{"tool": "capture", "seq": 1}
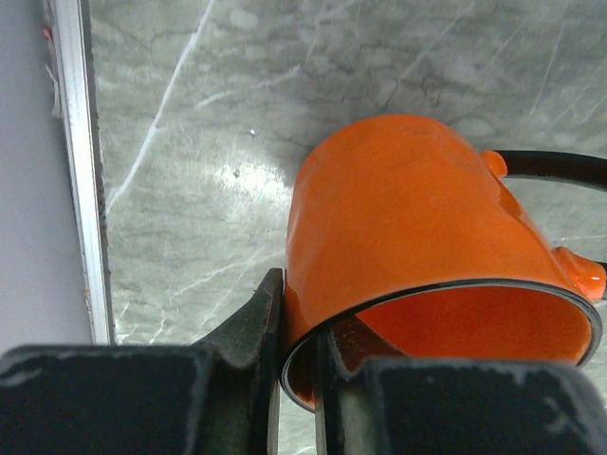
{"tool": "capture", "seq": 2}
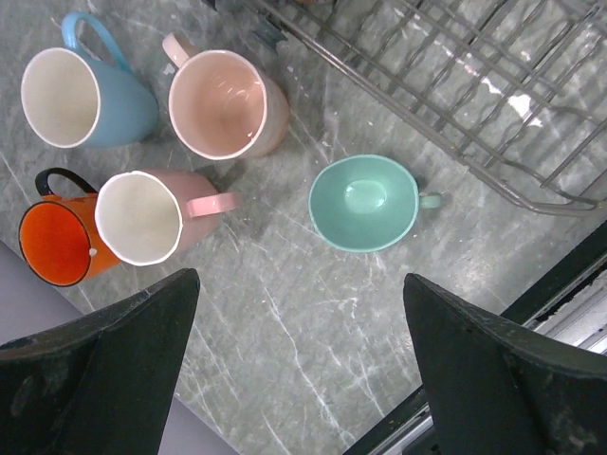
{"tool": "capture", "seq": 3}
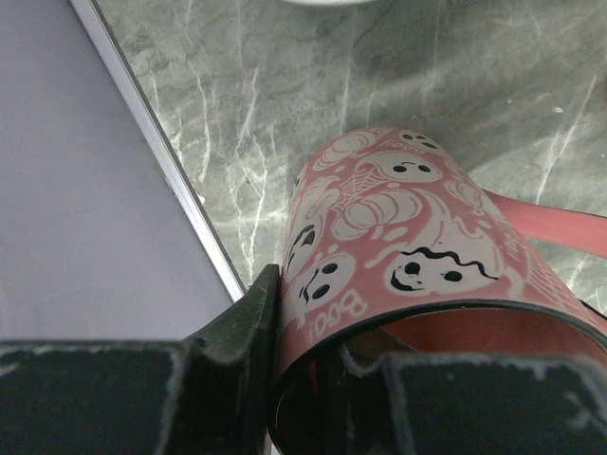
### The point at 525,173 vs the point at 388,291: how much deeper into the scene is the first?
about 4.2 inches

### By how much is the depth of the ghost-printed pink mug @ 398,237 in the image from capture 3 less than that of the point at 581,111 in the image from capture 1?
2.5 inches

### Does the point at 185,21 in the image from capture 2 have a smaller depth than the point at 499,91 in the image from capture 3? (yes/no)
no

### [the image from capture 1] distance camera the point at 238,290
about 8.5 inches

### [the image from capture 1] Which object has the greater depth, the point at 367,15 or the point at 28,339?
the point at 28,339

